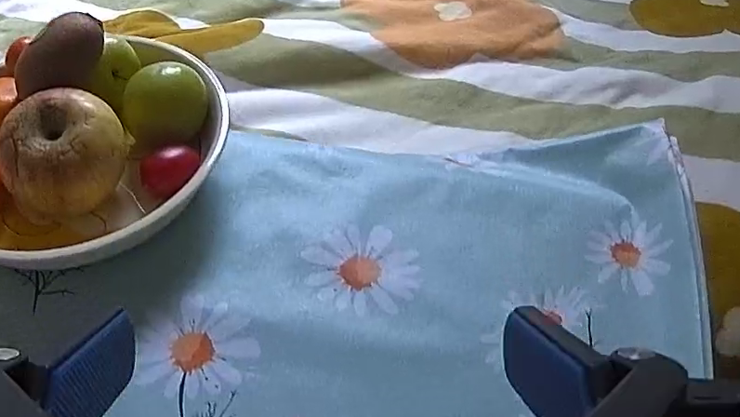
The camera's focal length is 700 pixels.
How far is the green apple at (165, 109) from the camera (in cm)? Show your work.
Real span ≈ 4.9 cm
Opposite edges: (160, 61), (169, 144)
Span in the image = √((169 − 160)² + (144 − 61)²) = 83 px
Depth = focal length × real span / span in the image = 700 × 4.9 / 83 = 41.3 cm
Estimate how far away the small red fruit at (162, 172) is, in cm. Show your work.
Real span ≈ 3.4 cm
Opposite edges: (146, 190), (189, 146)
Span in the image = √((189 − 146)² + (190 − 146)²) = 62 px
Depth = focal length × real span / span in the image = 700 × 3.4 / 62 = 38.4 cm
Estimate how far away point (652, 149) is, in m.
0.398
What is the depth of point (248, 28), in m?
0.805
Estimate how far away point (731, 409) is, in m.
0.078
